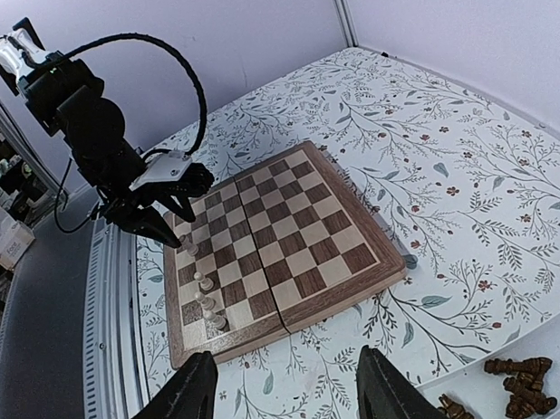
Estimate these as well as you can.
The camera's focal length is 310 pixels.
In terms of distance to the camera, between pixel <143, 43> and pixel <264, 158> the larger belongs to pixel <143, 43>.
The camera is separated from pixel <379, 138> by 49.1 centimetres.
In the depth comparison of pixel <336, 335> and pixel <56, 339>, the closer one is pixel <336, 335>.
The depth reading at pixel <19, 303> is 55.0 centimetres.
